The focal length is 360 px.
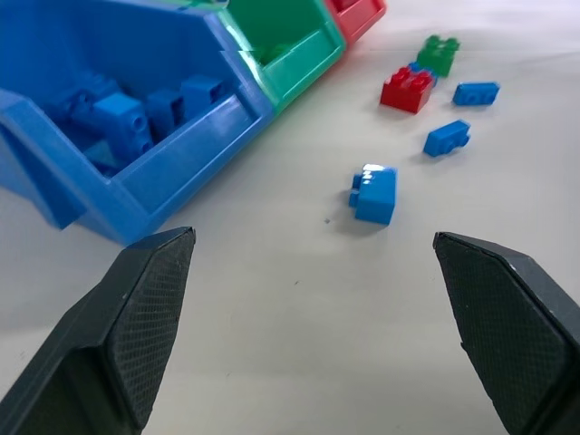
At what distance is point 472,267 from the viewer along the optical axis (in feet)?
0.276

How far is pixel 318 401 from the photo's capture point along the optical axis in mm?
124

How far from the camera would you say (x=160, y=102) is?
21.4 centimetres

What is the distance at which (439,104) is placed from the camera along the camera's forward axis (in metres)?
0.285

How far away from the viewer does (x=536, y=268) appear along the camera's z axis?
0.235ft

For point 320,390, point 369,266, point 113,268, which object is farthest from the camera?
point 369,266

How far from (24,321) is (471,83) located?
33.1 centimetres

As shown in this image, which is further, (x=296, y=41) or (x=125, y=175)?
(x=296, y=41)

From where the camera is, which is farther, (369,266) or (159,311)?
(369,266)

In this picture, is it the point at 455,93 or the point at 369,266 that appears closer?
the point at 369,266

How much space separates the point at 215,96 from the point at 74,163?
9.5 centimetres

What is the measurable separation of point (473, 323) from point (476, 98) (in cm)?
25.5

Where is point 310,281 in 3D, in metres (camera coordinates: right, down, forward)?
(0.010, 0.029, 0.164)

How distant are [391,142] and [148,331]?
8.54 inches

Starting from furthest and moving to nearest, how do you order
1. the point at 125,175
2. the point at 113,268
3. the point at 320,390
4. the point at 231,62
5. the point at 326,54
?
the point at 326,54, the point at 231,62, the point at 125,175, the point at 320,390, the point at 113,268

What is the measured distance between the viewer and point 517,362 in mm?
67

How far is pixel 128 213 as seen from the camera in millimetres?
142

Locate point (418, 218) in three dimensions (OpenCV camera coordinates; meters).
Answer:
(0.071, 0.000, 0.194)

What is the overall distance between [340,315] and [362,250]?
40 millimetres

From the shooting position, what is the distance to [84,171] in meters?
0.133

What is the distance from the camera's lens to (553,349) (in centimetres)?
6.0

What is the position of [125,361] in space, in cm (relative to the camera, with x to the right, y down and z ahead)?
(-2.8, 2.5, 6.1)

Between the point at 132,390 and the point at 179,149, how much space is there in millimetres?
124
